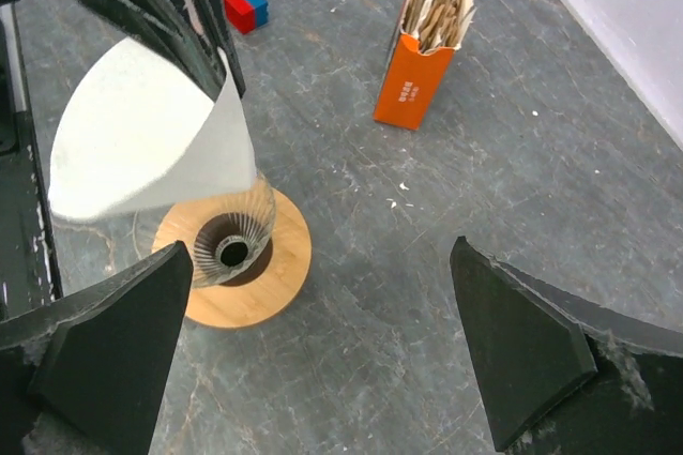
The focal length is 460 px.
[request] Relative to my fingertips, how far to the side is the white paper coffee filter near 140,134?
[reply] Close to 8.8 cm left.
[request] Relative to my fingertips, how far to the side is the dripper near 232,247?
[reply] Close to 7.2 cm left.
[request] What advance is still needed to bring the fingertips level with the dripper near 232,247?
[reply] Estimated 12.0 cm.
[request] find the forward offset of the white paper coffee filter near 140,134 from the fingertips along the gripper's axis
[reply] Approximately 8.5 cm.
